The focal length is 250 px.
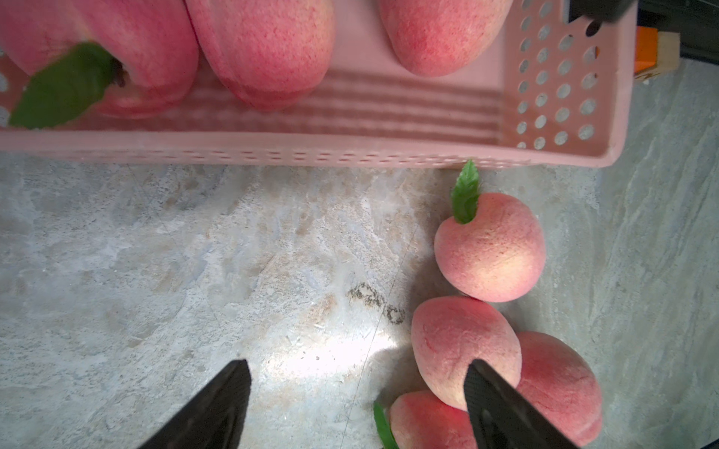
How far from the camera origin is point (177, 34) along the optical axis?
11.9cm

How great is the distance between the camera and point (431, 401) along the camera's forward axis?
7.60 inches

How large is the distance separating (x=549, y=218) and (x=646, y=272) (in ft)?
0.510

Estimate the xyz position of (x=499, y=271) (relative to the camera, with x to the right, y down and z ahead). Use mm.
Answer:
(93, 26, 161)

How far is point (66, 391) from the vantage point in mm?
163

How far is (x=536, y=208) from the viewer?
244 mm

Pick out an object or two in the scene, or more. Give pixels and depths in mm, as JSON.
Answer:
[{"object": "peach", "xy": [462, 342], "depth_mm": 166}]

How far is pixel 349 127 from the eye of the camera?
7.53 inches

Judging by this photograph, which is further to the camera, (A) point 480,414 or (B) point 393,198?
(B) point 393,198

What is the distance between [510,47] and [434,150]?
0.166 meters

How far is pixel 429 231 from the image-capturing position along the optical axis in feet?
0.712

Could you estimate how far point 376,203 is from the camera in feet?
0.666

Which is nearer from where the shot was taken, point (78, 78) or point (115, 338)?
point (78, 78)

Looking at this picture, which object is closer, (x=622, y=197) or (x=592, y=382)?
(x=592, y=382)

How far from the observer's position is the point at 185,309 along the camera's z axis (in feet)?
0.577

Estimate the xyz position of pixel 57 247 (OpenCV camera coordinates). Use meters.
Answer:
(-0.184, 0.011, 0.155)

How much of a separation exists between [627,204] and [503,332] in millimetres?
236

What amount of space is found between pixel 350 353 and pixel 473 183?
0.159 metres
